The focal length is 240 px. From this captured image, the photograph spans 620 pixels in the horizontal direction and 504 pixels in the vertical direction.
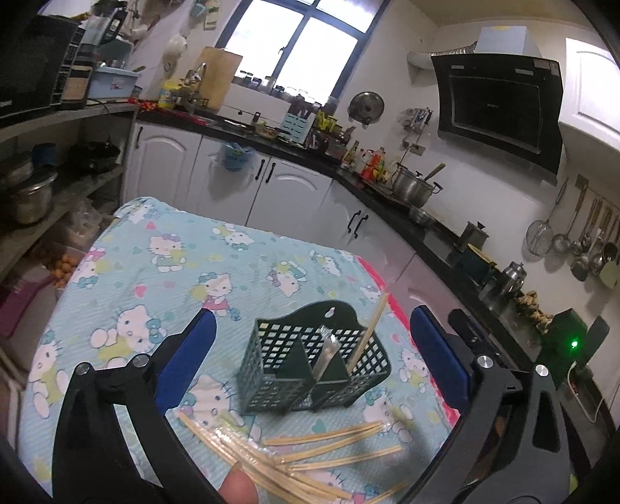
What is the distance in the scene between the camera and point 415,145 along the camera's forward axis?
159.0 cm

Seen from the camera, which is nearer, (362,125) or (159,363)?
(159,363)

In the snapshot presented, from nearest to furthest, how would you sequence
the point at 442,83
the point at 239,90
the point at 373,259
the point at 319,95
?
the point at 373,259 < the point at 442,83 < the point at 239,90 < the point at 319,95

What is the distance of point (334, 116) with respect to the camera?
1751 mm

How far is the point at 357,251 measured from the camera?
1097mm

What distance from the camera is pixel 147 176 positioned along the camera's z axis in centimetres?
111.2

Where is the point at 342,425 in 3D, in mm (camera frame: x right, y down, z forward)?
(50, 269, 285)

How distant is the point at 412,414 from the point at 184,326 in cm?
43.2

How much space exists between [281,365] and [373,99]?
6.662ft

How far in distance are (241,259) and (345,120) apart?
1708 millimetres

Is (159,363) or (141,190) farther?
(141,190)

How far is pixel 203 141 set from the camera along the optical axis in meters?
1.12

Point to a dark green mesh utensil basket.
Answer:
(310,368)

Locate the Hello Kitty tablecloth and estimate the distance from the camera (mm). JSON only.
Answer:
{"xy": [155, 279], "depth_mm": 371}

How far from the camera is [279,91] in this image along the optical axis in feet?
5.21

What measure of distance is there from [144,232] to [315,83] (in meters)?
1.84

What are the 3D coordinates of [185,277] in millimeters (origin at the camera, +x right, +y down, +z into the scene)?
(-241, 58, 417)

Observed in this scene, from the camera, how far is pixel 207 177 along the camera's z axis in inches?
48.83

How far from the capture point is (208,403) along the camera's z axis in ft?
0.79
